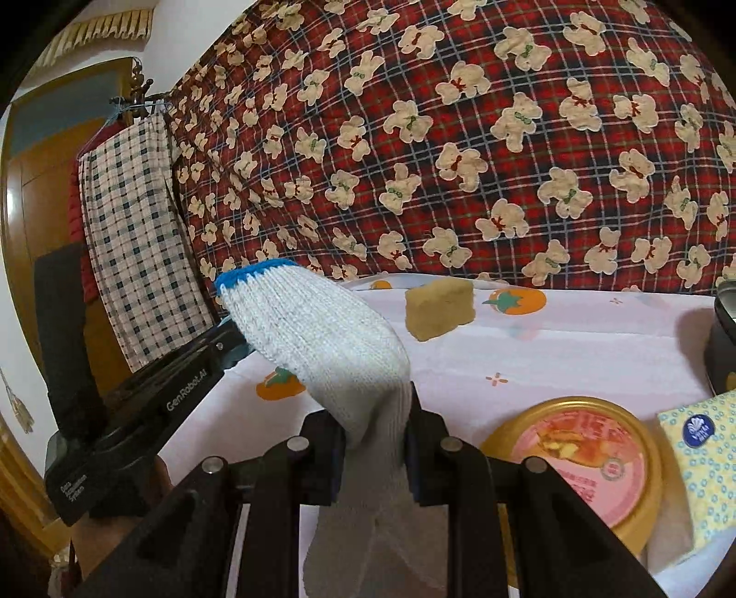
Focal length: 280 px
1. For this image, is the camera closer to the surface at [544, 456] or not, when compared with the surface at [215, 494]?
no
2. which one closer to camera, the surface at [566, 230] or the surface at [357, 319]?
the surface at [357, 319]
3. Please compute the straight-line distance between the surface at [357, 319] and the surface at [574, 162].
361 millimeters
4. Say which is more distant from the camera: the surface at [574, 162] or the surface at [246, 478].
the surface at [574, 162]
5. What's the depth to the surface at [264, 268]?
103 millimeters
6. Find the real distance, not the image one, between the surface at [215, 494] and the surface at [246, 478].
13 millimeters
